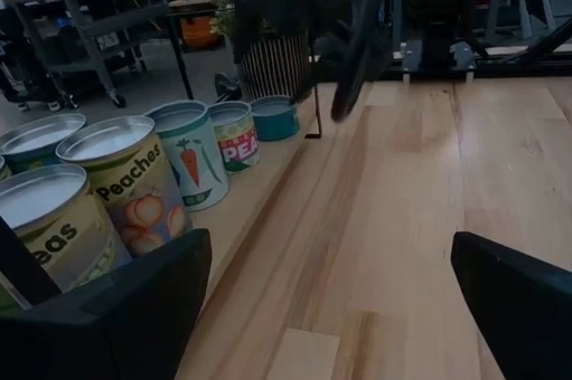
<question>Need the left-right offset of the tan can seen at [44, 201] wrt the fingertips.
Options: left 15 centimetres | right 15 centimetres</question>
<answer>left 15 centimetres</answer>
<question>Need the left-right offset of the tall can seen at [231, 113] wrt the fingertips.
Options: right 9 centimetres | left 9 centimetres</question>
<answer>left 9 centimetres</answer>
<question>Need the left-right offset of the short teal can seen at [273, 111] wrt the fingertips.
Options: right 5 centimetres | left 5 centimetres</question>
<answer>left 5 centimetres</answer>
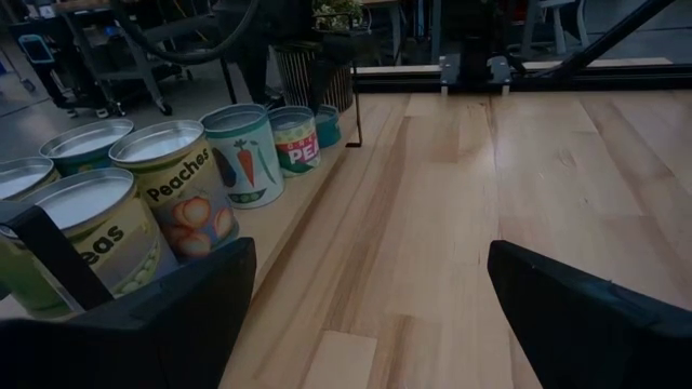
<question>Need the left-right offset of the tall can seen at [292, 119] wrt the fingertips.
Options: left 7 centimetres | right 7 centimetres</question>
<answer>left 7 centimetres</answer>
